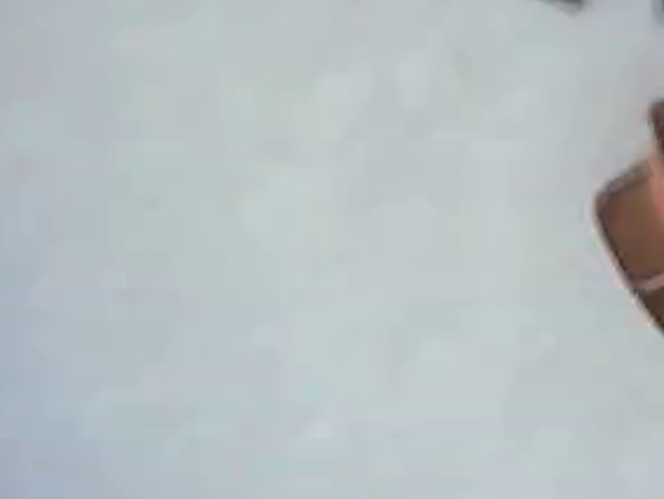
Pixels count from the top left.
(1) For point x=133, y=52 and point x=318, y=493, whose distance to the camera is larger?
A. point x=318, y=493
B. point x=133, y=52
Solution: B
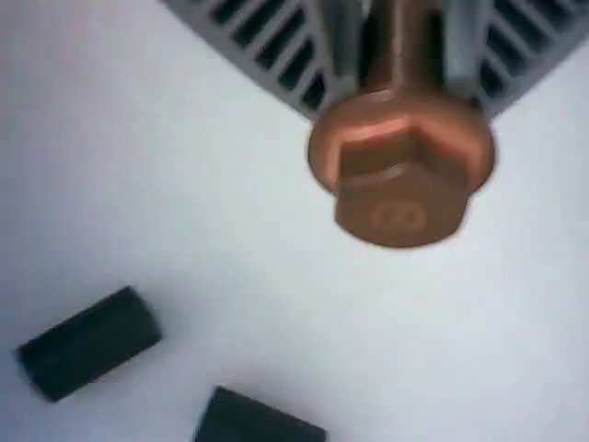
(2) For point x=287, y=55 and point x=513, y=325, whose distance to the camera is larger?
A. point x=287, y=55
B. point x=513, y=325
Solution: B
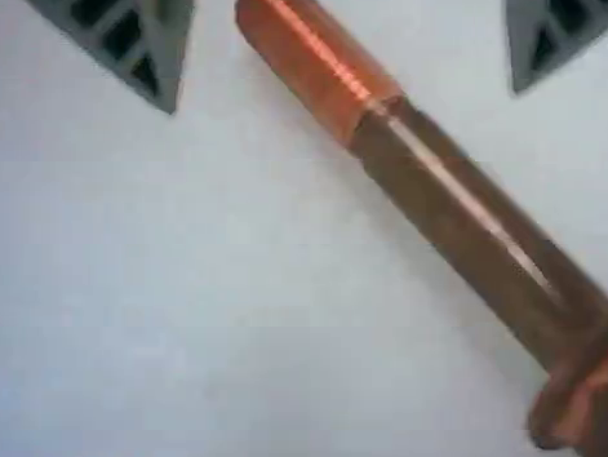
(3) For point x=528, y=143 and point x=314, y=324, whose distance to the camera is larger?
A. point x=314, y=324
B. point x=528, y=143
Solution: A
